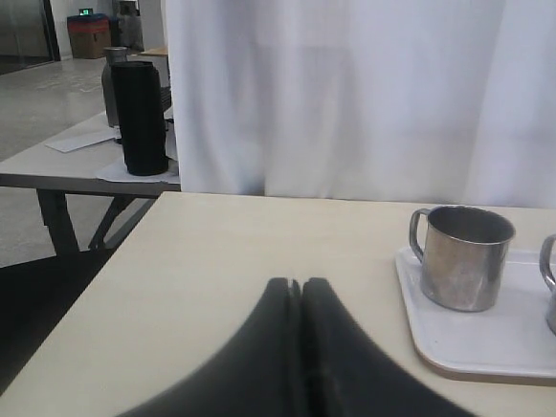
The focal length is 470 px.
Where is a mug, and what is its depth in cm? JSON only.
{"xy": [462, 257], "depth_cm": 47.6}
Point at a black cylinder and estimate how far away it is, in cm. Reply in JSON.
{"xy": [135, 78], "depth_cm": 80.2}
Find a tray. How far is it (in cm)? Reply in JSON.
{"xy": [507, 340], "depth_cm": 46.2}
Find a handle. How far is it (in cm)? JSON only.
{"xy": [543, 258], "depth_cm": 51.6}
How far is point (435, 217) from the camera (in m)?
0.53
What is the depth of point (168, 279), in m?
0.55
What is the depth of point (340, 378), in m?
0.07
